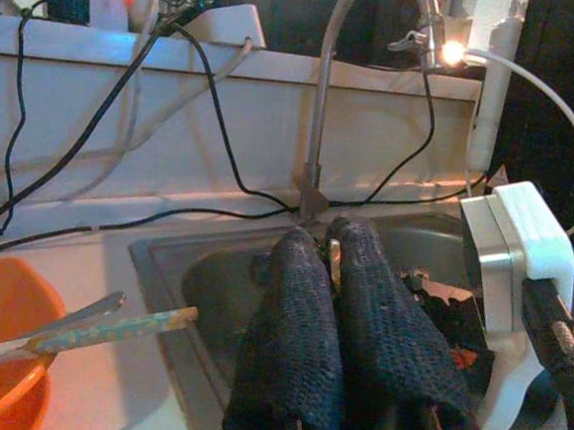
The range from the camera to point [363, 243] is 8.5 cm.
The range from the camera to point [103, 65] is 44.6 cm.
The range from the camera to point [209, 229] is 53.8 cm.
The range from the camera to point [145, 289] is 38.5 cm.
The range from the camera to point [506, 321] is 13.2 cm.
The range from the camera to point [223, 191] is 57.1 cm.
